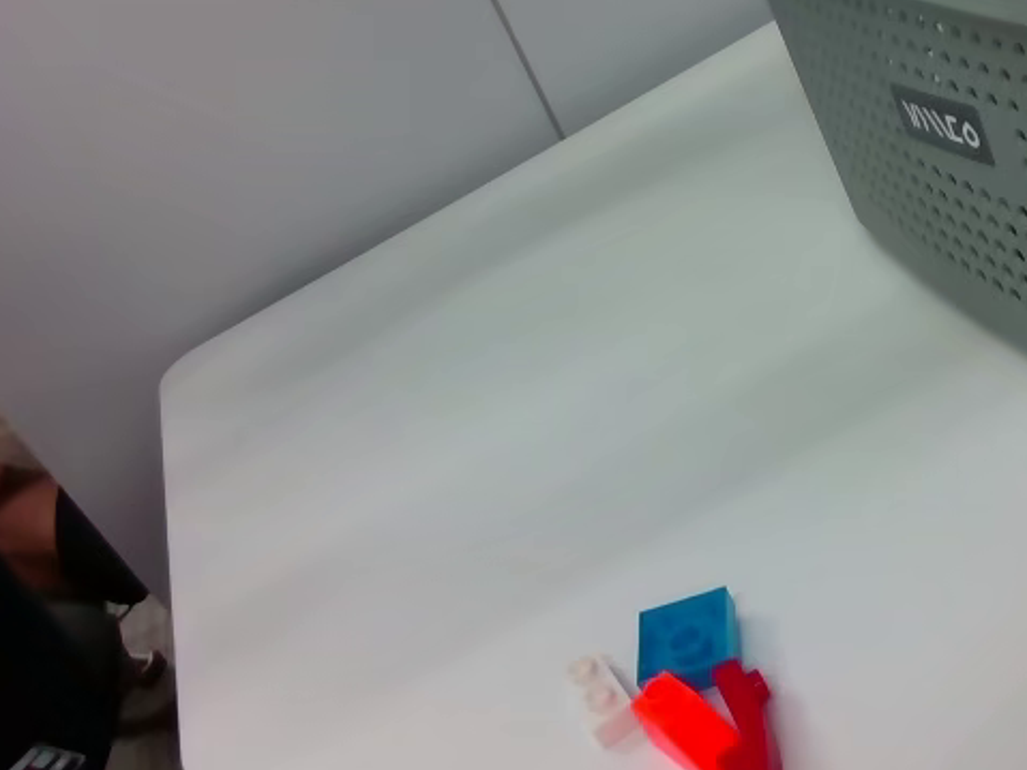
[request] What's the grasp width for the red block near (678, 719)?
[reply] 1.8 cm
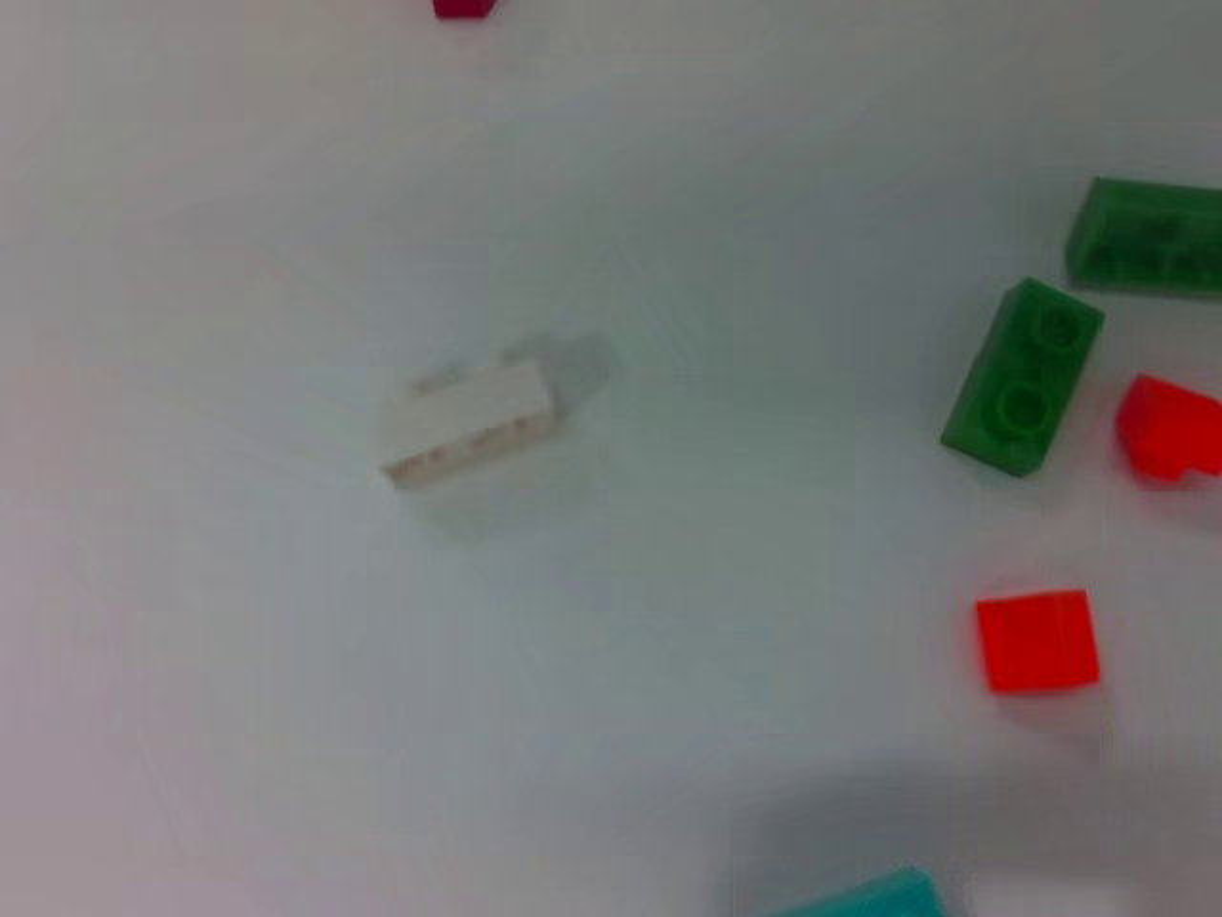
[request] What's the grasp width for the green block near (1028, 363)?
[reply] 1.7 cm
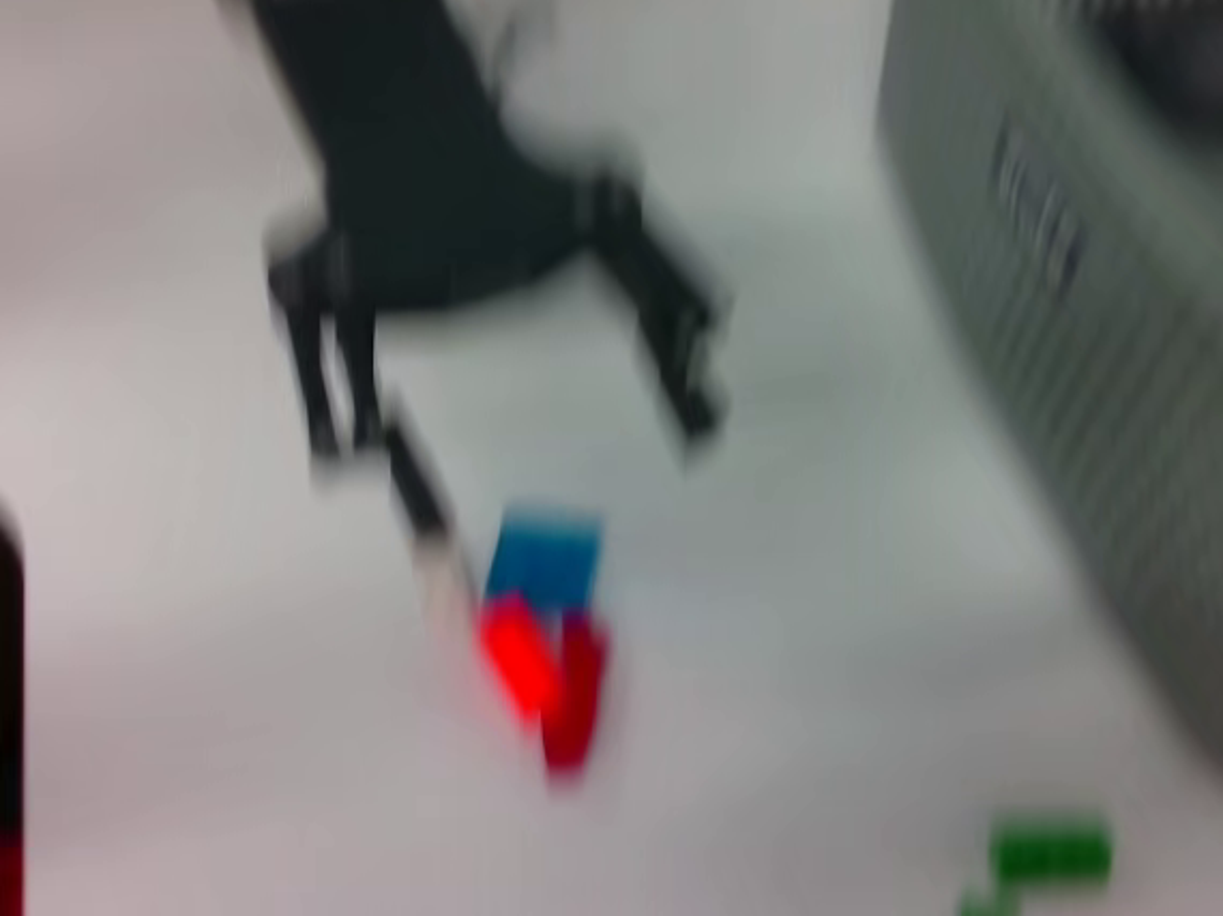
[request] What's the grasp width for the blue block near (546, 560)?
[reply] 3.4 cm
